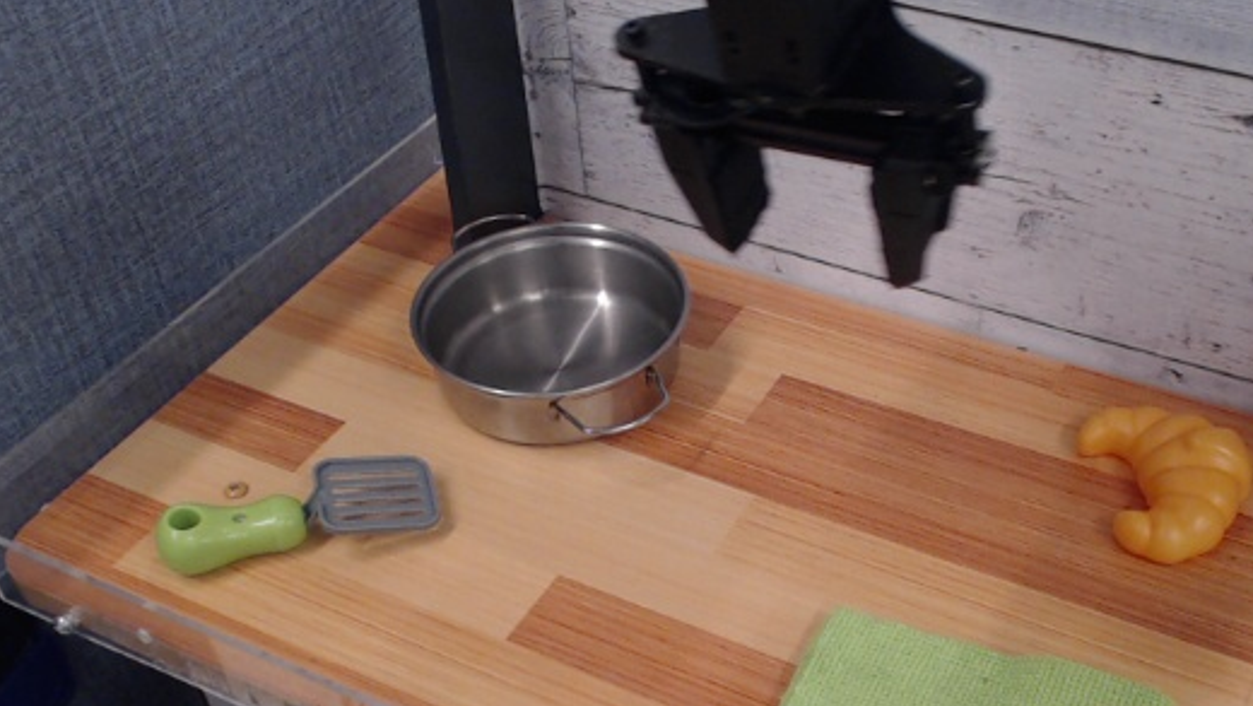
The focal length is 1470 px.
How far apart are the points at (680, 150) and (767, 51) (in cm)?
5.1
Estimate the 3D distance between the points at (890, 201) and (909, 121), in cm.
2.1
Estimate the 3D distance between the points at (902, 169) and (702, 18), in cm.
7.0
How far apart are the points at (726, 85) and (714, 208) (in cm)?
4.9
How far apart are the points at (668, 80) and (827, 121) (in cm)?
4.5
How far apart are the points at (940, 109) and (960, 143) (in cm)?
1.5
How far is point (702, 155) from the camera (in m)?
0.40
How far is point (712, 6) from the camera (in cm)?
34.9
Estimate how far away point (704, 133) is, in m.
0.39
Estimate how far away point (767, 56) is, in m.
0.35
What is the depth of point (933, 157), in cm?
36.8
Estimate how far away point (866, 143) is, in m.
0.38
